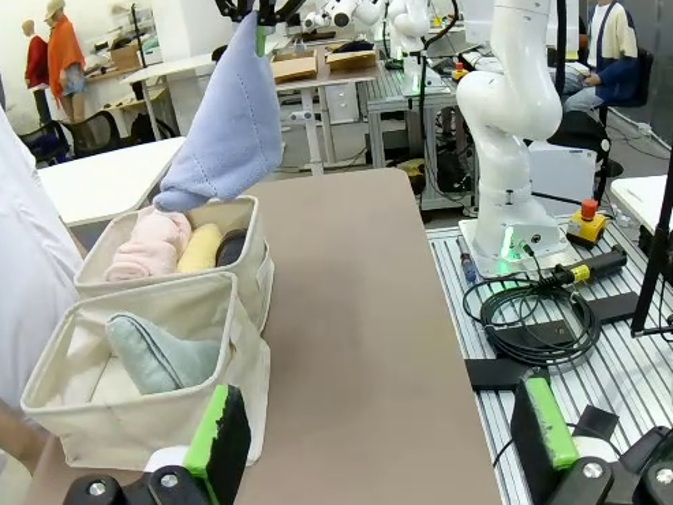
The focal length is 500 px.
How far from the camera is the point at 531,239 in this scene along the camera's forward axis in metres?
1.021

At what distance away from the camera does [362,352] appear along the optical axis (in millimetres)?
684

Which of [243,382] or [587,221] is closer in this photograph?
[243,382]

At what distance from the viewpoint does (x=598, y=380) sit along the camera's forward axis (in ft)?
2.422

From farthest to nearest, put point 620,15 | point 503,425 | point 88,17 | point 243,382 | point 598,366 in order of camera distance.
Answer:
1. point 88,17
2. point 620,15
3. point 598,366
4. point 503,425
5. point 243,382

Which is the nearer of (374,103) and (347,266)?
(347,266)

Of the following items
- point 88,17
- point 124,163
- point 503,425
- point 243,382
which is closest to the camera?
point 243,382

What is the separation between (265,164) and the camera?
1.831 ft

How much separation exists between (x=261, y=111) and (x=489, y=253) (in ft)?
2.247

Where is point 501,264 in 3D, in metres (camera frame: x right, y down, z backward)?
(0.357, 0.025, -1.030)

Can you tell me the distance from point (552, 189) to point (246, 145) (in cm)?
218.8

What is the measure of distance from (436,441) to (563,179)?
2.125 meters

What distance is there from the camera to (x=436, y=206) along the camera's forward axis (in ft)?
9.190

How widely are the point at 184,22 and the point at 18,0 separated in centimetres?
200.6

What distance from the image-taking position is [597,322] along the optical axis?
82.5 cm

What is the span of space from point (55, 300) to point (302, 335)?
445 mm

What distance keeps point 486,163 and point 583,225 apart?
0.298 meters

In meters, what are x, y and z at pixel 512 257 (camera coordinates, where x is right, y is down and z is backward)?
(0.382, 0.010, -1.027)

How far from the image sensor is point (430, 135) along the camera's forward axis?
252.7 cm

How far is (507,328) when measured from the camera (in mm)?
874

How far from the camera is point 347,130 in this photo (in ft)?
15.350

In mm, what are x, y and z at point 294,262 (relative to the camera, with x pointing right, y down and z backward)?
(-77, 18, -897)

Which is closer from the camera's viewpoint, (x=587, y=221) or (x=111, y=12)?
(x=587, y=221)
